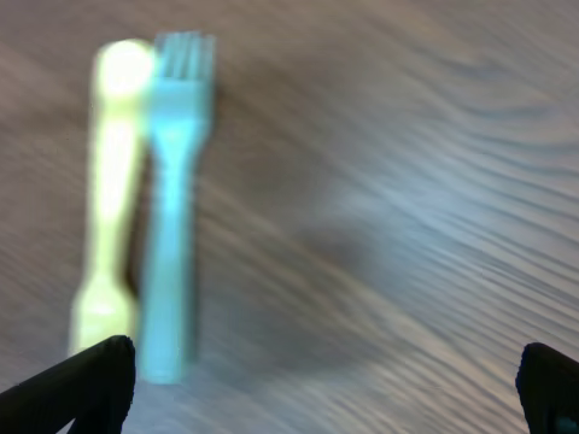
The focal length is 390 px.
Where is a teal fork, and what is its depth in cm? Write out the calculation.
Position in the image: (181, 86)
Opposite edges: (164, 382), (185, 33)
Apparent size = sqrt((185 - 164)^2 + (382 - 33)^2) = 350 px
True size ≈ 15.9 cm
Distance = focal length * true size / apparent size = 390 * 15.9 / 350 = 17.7 cm
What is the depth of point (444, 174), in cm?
18.8
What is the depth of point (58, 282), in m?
0.179
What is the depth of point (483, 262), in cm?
19.4
